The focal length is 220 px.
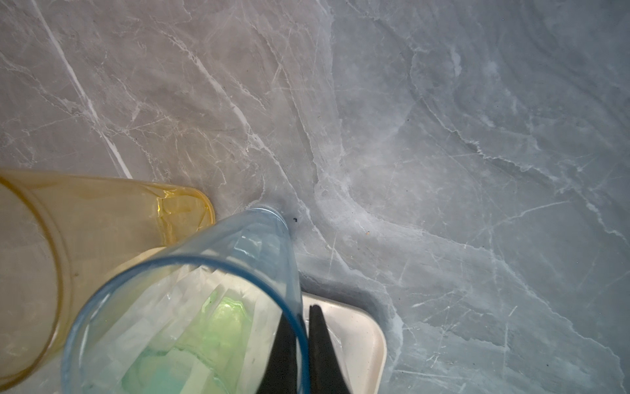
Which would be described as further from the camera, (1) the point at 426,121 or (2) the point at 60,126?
(2) the point at 60,126

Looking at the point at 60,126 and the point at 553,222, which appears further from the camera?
the point at 60,126

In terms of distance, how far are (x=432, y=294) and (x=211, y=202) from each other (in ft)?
0.751

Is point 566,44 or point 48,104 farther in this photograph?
point 48,104

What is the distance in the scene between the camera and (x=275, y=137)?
8.39 inches

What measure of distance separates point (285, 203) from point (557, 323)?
0.890ft

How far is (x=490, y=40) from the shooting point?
0.197 metres

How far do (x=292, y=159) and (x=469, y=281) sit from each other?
0.197 m

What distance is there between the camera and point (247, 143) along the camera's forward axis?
215mm

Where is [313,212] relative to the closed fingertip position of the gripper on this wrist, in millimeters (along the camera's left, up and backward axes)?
(-7, 30, -119)

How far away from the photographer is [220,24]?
0.212 m

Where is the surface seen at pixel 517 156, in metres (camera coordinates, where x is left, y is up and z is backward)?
(-0.190, 0.028, -0.199)

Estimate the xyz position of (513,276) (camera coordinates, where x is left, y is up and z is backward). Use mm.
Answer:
(-190, -75, -204)

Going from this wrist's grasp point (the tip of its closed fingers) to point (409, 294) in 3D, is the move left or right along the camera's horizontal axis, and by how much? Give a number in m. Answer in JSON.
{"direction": "right", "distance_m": 0.098}

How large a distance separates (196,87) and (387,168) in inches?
7.81

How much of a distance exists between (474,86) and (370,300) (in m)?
0.208

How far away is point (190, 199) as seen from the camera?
214 mm

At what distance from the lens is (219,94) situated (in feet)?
0.705

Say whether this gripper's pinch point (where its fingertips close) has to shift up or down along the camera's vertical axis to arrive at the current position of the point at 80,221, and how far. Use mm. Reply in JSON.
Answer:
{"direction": "up", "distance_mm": 38}

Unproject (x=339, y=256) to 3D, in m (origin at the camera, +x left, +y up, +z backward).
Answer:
(-0.031, -0.060, -0.213)

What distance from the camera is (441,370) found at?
0.211 meters

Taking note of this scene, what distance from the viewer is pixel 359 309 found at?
0.203 meters

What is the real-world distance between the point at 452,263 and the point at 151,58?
34.5cm

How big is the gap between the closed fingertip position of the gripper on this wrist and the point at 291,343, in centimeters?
2.3

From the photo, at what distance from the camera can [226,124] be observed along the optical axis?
8.49 inches
